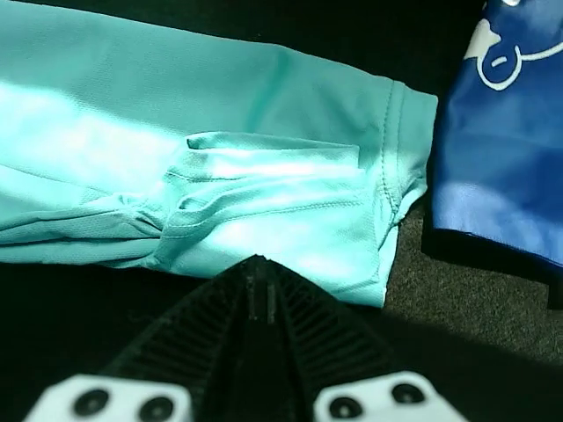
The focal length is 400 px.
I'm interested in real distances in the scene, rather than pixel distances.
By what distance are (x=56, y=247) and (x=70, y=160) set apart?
5.2 centimetres

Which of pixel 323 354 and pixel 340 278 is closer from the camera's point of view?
pixel 323 354

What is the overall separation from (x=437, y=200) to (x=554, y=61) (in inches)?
3.95

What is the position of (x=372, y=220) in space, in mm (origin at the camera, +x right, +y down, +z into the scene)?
(56, 9, 237)

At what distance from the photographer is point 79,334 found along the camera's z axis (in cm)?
25.1

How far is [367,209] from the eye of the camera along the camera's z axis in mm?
236

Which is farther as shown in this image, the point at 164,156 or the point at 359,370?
the point at 164,156

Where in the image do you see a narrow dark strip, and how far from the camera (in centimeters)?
(493, 256), 25.6 centimeters

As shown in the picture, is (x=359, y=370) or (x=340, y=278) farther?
(x=340, y=278)

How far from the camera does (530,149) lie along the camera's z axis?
0.730 feet

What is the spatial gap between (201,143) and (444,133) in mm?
141

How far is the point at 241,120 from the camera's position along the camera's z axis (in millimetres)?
242

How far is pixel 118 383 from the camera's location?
0.250ft

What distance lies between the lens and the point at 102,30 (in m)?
0.24

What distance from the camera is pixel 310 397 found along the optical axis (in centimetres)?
7.7

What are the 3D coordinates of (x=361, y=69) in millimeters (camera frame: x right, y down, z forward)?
(52, -85, 250)

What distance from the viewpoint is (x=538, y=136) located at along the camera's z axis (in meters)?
0.22

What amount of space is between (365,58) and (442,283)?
15.1 cm
